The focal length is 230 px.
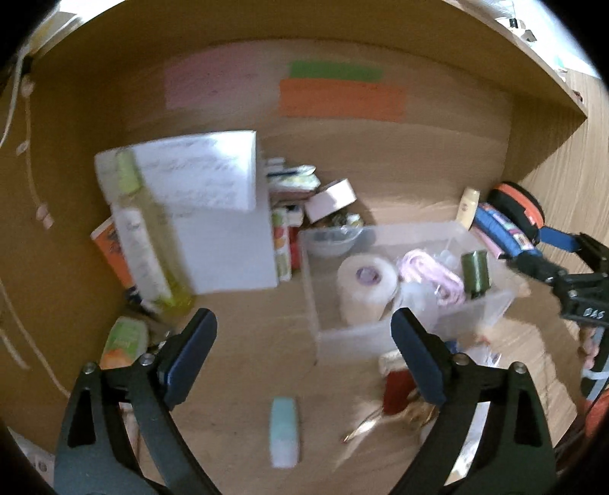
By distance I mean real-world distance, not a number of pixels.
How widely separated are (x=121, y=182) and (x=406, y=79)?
0.424 meters

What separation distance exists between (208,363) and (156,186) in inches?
7.71

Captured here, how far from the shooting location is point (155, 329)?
237mm

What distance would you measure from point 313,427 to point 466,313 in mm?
189

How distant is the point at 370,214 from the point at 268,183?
0.752ft

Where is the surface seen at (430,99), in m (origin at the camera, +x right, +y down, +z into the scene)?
(0.221, -0.258, 0.308)

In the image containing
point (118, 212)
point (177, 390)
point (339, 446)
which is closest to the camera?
point (177, 390)

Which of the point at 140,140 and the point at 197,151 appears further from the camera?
the point at 140,140

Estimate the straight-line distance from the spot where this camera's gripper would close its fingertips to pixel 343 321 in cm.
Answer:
15.1

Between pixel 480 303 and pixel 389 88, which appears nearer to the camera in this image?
pixel 480 303

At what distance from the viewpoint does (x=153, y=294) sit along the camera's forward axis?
274 mm

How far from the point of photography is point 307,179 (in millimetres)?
285

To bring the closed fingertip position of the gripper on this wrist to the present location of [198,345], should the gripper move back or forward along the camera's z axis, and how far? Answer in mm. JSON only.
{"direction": "back", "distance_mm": 47}

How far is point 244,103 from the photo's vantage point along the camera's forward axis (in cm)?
28.8

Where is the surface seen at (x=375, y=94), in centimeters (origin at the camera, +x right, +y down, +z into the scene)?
(11.1, -24.1, 30.1)

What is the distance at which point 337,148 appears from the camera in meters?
0.348

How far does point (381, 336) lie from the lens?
7.54 inches

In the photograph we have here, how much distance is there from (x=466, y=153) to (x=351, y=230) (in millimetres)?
328

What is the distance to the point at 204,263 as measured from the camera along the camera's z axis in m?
0.284

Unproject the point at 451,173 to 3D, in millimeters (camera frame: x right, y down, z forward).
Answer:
(299, -151, 393)

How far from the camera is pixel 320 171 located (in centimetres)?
36.6

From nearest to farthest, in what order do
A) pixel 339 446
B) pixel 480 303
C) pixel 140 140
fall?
pixel 339 446 → pixel 480 303 → pixel 140 140

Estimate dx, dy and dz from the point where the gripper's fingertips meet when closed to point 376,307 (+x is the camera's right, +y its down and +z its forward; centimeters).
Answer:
(7.2, 2.6, 9.1)

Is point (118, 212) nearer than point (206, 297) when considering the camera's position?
Yes

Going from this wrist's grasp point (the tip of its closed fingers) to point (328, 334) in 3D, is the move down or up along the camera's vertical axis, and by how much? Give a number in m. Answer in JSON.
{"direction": "down", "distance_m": 0.035}

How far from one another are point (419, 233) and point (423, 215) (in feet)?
0.482

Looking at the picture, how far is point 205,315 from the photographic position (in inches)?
3.78
